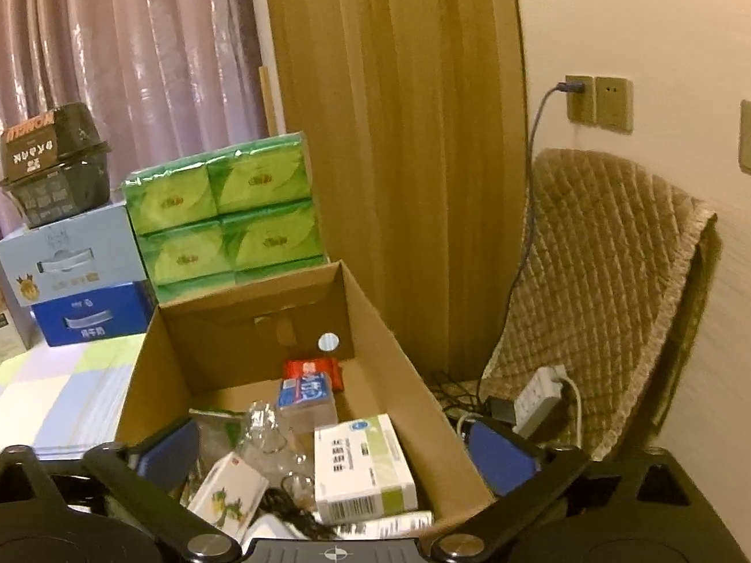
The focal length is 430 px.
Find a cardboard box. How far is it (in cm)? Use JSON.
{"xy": [88, 251], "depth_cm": 58.5}
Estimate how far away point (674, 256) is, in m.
0.419
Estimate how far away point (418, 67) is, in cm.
70.2
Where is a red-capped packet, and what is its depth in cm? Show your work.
Position in the image: (296, 367)
Endpoints: (285, 362), (341, 376)
Apparent size = √((341 - 285)² + (376 - 362)²) = 58 px
True size ≈ 6.6 cm
Depth = focal length · true size / apparent size = 430 · 6.6 / 58 = 48.9 cm
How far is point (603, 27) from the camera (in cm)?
47.1
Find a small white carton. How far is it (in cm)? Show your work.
Position in the image: (363, 474)
Endpoints: (314, 481), (405, 460)
Apparent size = √((405 - 314)² + (481 - 460)²) = 93 px
True size ≈ 7.1 cm
Depth = focal length · true size / apparent size = 430 · 7.1 / 93 = 32.8 cm
